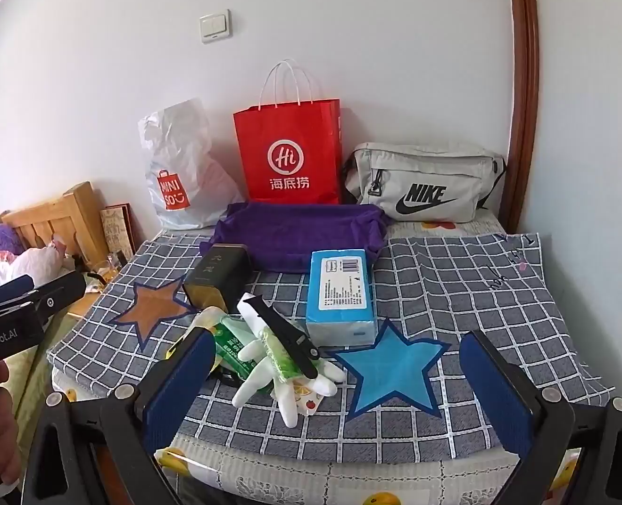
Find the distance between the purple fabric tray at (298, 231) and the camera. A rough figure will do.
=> 66 centimetres
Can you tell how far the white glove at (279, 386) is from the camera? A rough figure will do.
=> 33 centimetres
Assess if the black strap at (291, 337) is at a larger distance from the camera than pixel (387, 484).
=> yes
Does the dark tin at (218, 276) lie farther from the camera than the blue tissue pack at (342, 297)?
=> yes
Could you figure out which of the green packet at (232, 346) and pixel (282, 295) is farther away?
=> pixel (282, 295)
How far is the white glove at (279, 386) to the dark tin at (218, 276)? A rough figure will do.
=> 21 centimetres
